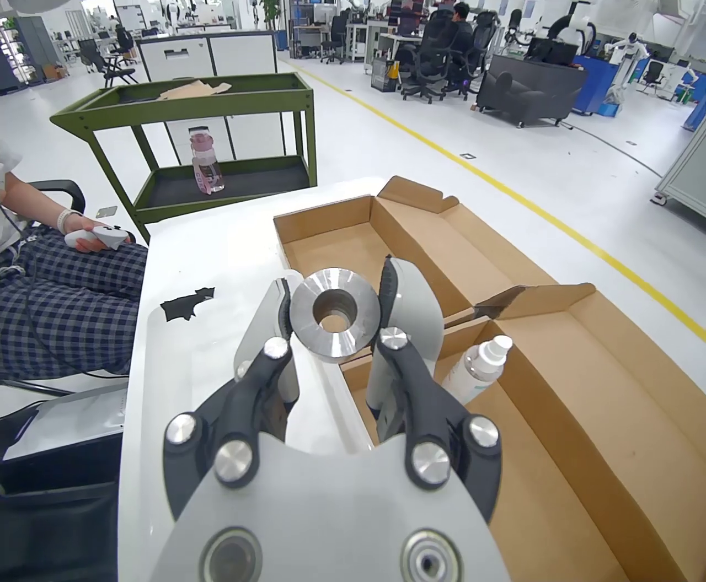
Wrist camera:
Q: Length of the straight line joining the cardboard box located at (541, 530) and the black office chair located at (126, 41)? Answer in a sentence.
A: Between the cardboard box located at (541, 530) and the black office chair located at (126, 41), the distance is 668.3cm.
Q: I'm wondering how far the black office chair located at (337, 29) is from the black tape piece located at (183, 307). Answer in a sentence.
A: The 3D distance between the black tape piece located at (183, 307) and the black office chair located at (337, 29) comes to 629.2cm.
